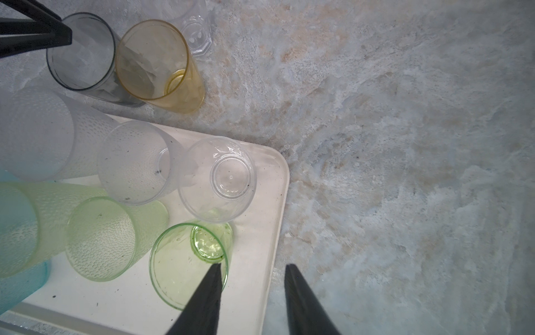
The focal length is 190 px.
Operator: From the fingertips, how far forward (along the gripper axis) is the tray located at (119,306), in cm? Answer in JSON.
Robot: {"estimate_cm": 8.8}
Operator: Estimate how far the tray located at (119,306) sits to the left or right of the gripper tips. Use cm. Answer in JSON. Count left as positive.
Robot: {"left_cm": 17.9}
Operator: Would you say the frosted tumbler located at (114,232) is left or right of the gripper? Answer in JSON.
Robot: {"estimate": "left"}
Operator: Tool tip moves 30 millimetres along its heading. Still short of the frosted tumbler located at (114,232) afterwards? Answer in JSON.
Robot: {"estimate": true}
